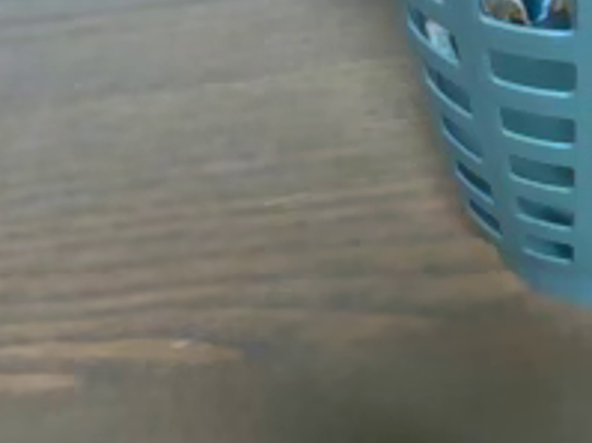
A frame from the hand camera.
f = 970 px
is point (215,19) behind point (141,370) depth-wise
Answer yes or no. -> yes
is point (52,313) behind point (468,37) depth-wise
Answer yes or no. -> yes
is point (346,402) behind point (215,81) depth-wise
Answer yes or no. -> no
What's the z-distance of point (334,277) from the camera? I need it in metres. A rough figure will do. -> 0.38 meters
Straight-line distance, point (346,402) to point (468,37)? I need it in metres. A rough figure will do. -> 0.16 meters
